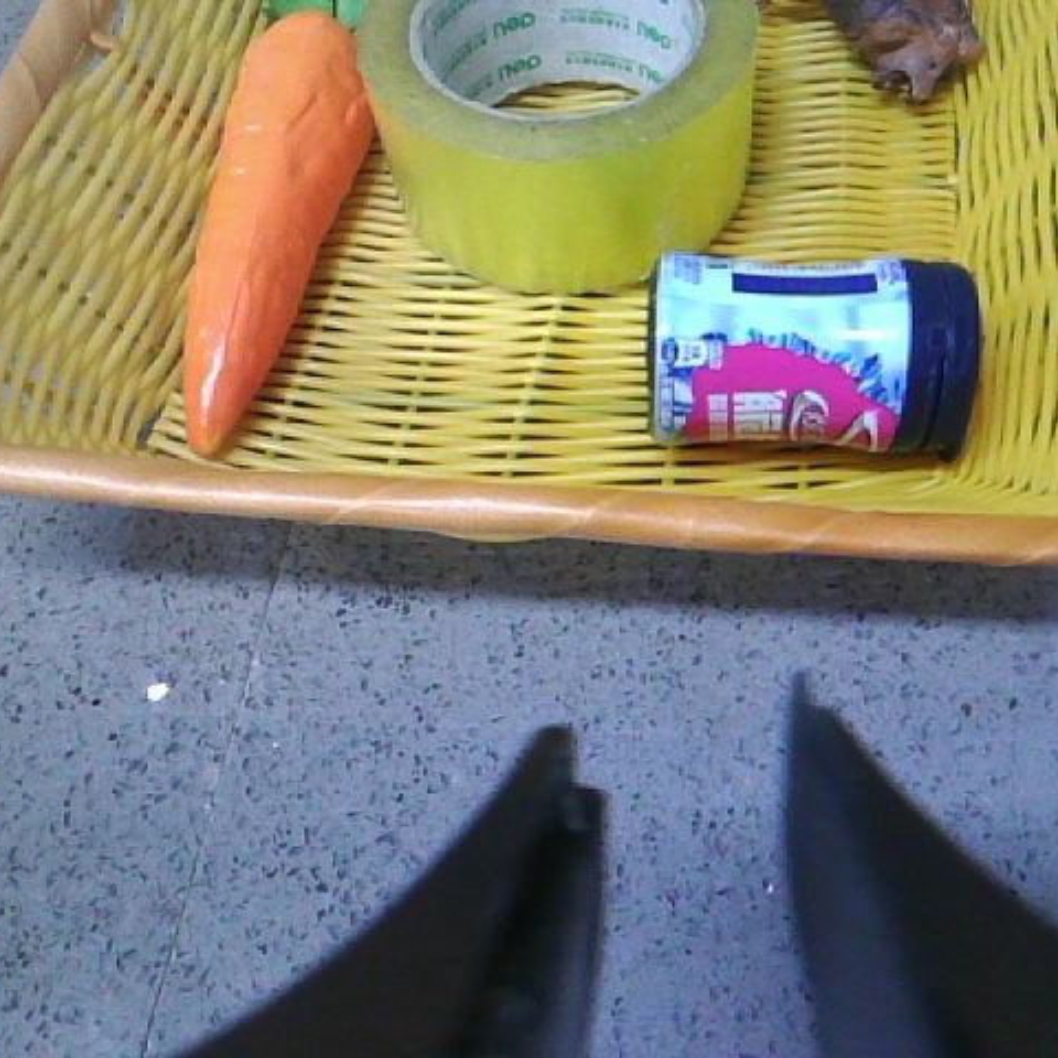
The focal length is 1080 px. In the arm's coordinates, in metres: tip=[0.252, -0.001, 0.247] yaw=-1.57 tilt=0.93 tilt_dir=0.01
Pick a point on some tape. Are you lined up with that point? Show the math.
Tape: pixel (560, 135)
Where the gripper would land, going straight down: (704, 1002)
Offset right in the image ≈ -0.031 m
Offset up in the image ≈ 0.194 m
Image right, in the arm's axes = (cos(yaw), sin(yaw)) = (cos(-1.57), sin(-1.57)) = (0.001, -1.000)
Image up, in the arm's axes = (-sin(yaw), cos(yaw)) = (1.000, 0.001)
Move = offset right · image right + offset up · image up = -0.031 · (0.001, -1.000) + 0.194 · (1.000, 0.001) = (0.194, 0.031) m
New position = tip + move = (0.252, -0.001) + (0.194, 0.031) = (0.446, 0.030) m
Length of the move = √(0.194² + 0.031²) = 0.196 m
Lined up (within 0.02 m)? 0.196 ≥ 0.02, so no
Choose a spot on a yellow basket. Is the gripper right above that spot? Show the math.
Yellow basket: pixel (631, 519)
Where the gripper would land, going straight down: (704, 1002)
Offset right in the image ≈ -0.012 m
Offset up in the image ≈ 0.077 m
Image right, in the arm's axes = (cos(yaw), sin(yaw)) = (cos(-1.57), sin(-1.57)) = (0.001, -1.000)
Image up, in the arm's axes = (-sin(yaw), cos(yaw)) = (1.000, 0.001)
Move = offset right · image right + offset up · image up = -0.012 · (0.001, -1.000) + 0.077 · (1.000, 0.001) = (0.077, 0.012) m
New position = tip + move = (0.252, -0.001) + (0.077, 0.012) = (0.329, 0.011) m
Length of the move = √(0.077² + 0.012²) = 0.078 m
Lined up (within 0.02 m)? 0.078 ≥ 0.02, so no
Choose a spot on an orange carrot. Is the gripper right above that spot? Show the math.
Orange carrot: pixel (265, 210)
Where the gripper would land, going straight down: (704, 1002)
Offset right in the image ≈ -0.114 m
Offset up in the image ≈ 0.193 m
Image right, in the arm's axes = (cos(yaw), sin(yaw)) = (cos(-1.57), sin(-1.57)) = (0.001, -1.000)
Image up, in the arm's axes = (-sin(yaw), cos(yaw)) = (1.000, 0.001)
Move = offset right · image right + offset up · image up = -0.114 · (0.001, -1.000) + 0.193 · (1.000, 0.001) = (0.193, 0.114) m
New position = tip + move = (0.252, -0.001) + (0.193, 0.114) = (0.445, 0.113) m
Length of the move = √(0.193² + 0.114²) = 0.224 m
Lined up (within 0.02 m)? 0.224 ≥ 0.02, so no
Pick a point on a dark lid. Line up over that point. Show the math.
Dark lid: pixel (942, 358)
Where the gripper would land, going straight down: (704, 1002)
Offset right in the image ≈ 0.060 m
Offset up in the image ≈ 0.128 m
Image right, in the arm's axes = (cos(yaw), sin(yaw)) = (cos(-1.57), sin(-1.57)) = (0.001, -1.000)
Image up, in the arm's axes = (-sin(yaw), cos(yaw)) = (1.000, 0.001)
Move = offset right · image right + offset up · image up = 0.060 · (0.001, -1.000) + 0.128 · (1.000, 0.001) = (0.128, -0.060) m
New position = tip + move = (0.252, -0.001) + (0.128, -0.060) = (0.380, -0.061) m
Length of the move = √(0.128² + (-0.060)²) = 0.141 m
Lined up to begin with (within 0.02 m)? 0.141 ≥ 0.02, so no
